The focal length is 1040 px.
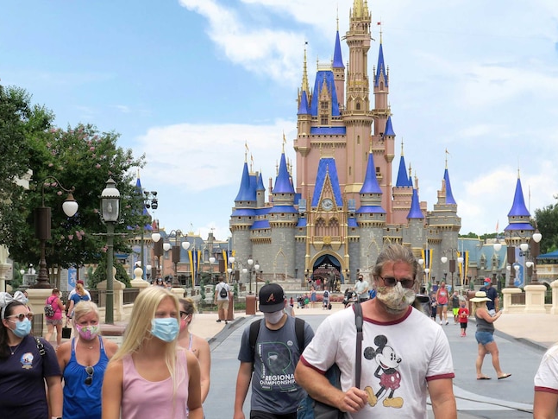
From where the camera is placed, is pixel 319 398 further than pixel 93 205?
No

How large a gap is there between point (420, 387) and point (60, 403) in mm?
2727

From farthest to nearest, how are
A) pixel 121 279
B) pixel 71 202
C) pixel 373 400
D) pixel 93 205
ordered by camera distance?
1. pixel 121 279
2. pixel 93 205
3. pixel 71 202
4. pixel 373 400

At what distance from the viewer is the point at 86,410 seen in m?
6.45

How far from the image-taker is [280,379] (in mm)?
7030

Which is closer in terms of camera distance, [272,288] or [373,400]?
[373,400]

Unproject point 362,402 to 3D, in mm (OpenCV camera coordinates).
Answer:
(365, 839, 4522)

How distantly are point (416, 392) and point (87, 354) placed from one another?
9.17 feet

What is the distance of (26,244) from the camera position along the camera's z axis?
34833mm

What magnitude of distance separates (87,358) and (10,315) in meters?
0.56

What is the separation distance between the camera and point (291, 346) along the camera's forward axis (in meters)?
7.14

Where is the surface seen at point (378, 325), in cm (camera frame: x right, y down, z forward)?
(45, 52, 469)

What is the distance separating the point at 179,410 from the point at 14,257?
34210 millimetres

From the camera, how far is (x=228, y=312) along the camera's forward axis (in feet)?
113

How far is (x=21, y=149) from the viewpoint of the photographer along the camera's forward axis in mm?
15214

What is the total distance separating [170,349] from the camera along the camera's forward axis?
4.74 m

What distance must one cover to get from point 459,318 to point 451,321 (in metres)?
8.36

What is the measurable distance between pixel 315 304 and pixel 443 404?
6082 centimetres

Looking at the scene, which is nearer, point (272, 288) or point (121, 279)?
point (272, 288)

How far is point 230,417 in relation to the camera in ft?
38.5

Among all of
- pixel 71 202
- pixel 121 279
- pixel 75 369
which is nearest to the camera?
pixel 75 369

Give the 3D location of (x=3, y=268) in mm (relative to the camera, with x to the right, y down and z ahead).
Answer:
(-4601, 978, 17476)

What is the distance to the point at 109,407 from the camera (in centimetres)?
464
